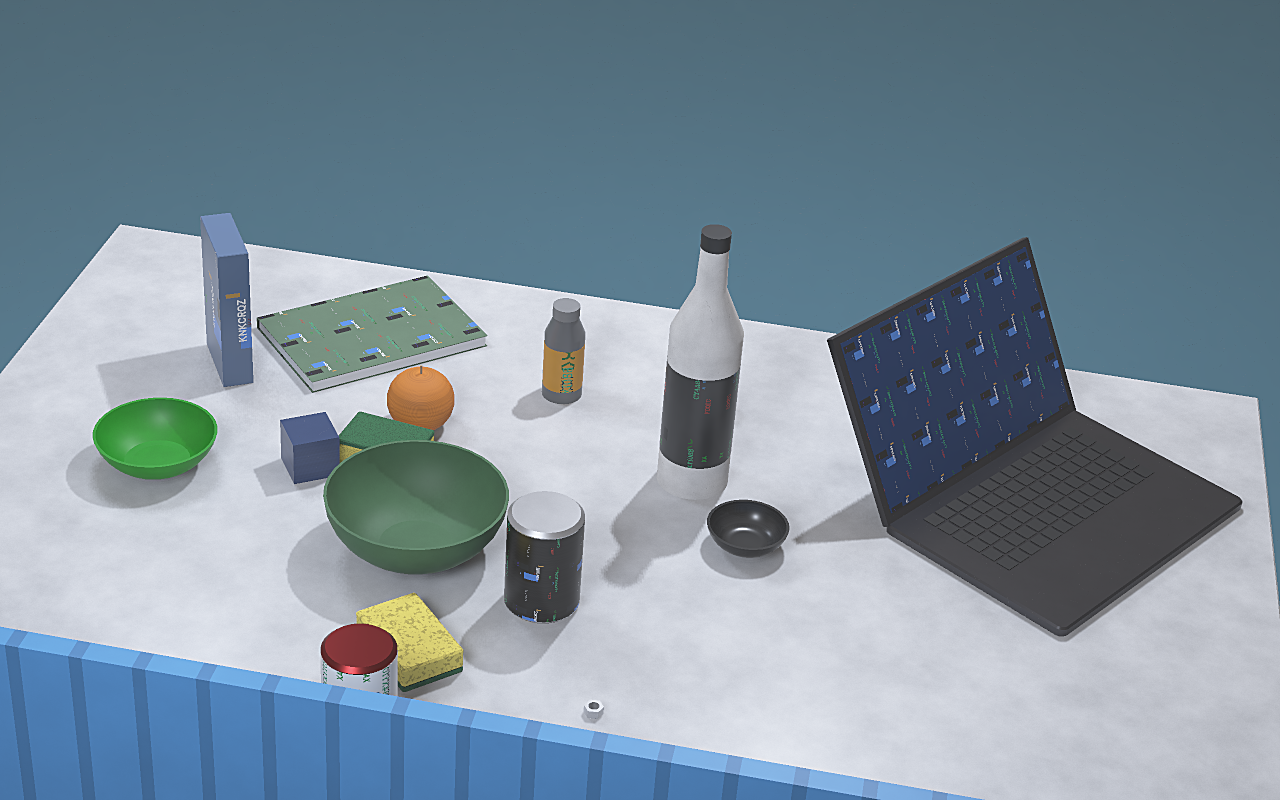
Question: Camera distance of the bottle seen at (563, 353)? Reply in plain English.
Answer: It's 2.36 m away.

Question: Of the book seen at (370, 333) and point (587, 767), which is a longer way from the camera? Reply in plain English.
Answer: It's the book seen at (370, 333).

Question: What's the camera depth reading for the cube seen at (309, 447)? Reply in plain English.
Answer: That's 2.23 m.

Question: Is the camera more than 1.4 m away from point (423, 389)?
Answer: Yes

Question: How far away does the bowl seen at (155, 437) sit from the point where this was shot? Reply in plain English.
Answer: 2.29 m, roughly.

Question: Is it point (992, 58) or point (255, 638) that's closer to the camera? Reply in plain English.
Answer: It's point (255, 638).

